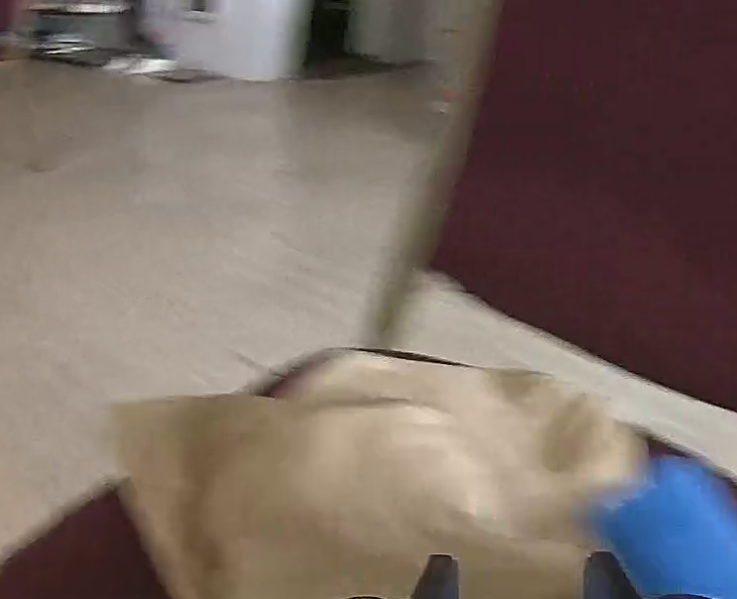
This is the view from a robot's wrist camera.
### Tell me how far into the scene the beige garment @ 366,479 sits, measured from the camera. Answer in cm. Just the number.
32.0

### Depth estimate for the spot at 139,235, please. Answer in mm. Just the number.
1891

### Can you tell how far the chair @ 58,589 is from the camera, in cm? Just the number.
30.2

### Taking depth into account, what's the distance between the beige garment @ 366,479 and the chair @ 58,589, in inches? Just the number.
6.1

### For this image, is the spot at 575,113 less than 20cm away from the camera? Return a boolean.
False

